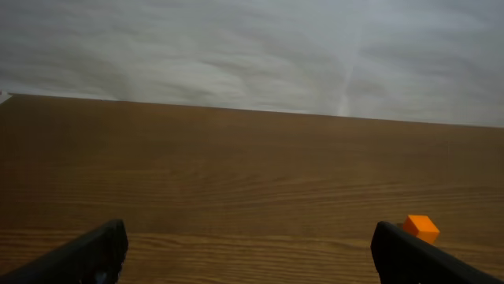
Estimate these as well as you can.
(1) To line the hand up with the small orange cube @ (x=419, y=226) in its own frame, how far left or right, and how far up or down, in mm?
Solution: right by 201 millimetres, down by 156 millimetres
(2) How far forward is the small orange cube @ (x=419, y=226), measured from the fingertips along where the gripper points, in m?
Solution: 0.175 metres
